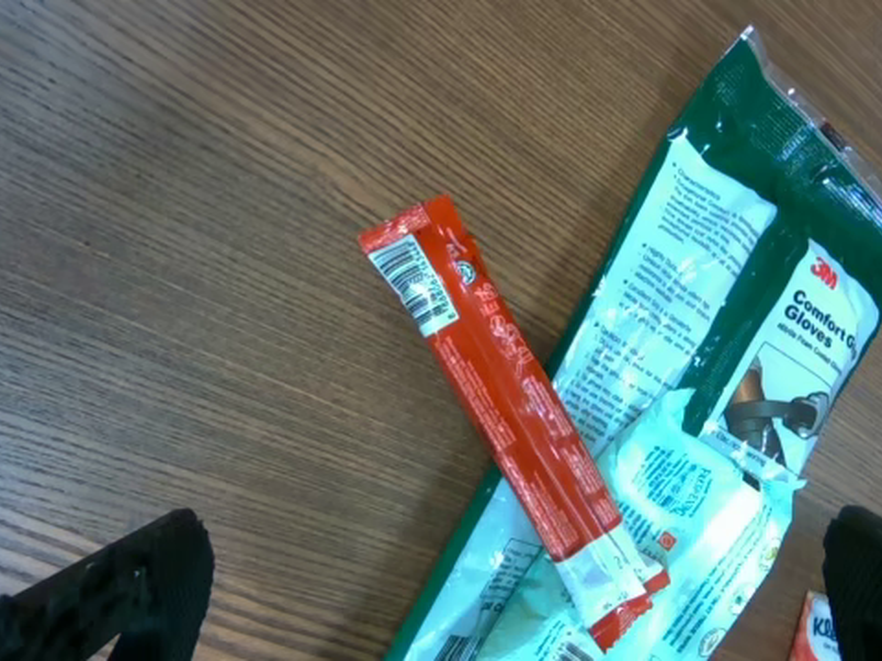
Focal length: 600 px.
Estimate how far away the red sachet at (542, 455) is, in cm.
19.5
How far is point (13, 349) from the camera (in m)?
0.161
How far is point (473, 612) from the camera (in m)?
0.208
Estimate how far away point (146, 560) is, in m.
0.075
